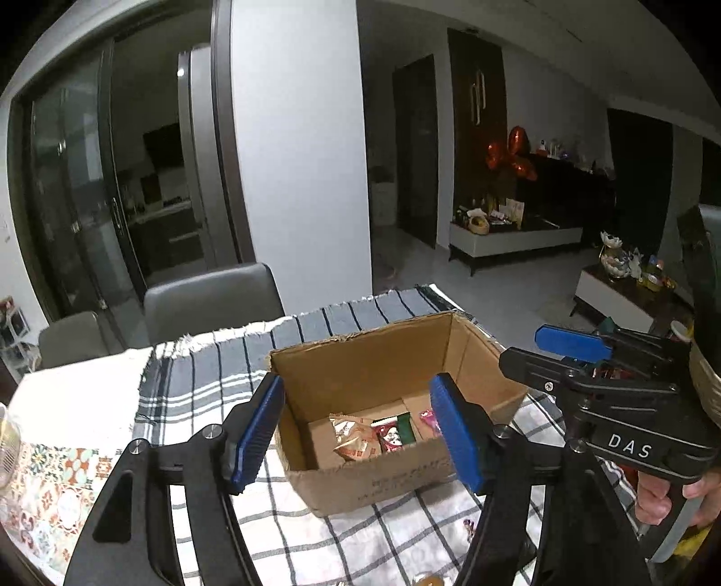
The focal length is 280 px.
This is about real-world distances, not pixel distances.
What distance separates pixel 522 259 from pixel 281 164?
253.5 centimetres

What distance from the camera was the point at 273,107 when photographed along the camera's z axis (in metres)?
0.938

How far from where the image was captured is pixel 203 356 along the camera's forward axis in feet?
1.675

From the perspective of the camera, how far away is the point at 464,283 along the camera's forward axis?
2167 millimetres

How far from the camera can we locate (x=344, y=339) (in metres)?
0.303

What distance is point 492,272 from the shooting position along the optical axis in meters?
2.314

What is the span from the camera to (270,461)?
32.0cm

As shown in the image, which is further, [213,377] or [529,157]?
[529,157]

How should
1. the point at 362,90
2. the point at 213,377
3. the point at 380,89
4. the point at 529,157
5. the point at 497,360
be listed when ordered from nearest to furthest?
the point at 497,360 → the point at 213,377 → the point at 362,90 → the point at 529,157 → the point at 380,89

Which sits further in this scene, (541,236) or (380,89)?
(380,89)

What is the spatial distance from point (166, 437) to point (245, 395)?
16.6 centimetres

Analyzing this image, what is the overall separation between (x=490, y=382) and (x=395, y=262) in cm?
236.2

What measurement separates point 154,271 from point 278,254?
2549 millimetres

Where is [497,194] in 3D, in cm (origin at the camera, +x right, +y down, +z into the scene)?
(136.7, -109.0, 229.1)

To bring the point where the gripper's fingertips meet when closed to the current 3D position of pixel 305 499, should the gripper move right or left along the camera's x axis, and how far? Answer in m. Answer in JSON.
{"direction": "left", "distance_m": 0.046}

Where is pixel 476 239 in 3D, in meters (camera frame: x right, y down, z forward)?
(0.976, -0.548, 2.075)

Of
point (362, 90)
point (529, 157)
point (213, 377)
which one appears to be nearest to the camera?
point (213, 377)

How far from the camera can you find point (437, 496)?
26.9 centimetres

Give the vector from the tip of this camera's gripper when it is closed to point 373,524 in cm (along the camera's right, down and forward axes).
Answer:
(1.9, 21.5, 11.5)

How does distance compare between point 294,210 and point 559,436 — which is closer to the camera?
point 559,436

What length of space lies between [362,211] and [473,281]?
132.1 centimetres

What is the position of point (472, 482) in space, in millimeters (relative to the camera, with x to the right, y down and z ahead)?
(33, 50, 62)

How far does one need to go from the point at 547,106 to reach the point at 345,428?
11.720 feet

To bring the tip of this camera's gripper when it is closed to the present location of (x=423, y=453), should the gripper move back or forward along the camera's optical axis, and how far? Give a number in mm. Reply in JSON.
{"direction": "forward", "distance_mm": 73}

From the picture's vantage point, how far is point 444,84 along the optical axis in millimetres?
1802

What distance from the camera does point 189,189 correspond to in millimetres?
1206

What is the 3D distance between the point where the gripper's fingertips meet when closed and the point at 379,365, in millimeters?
214
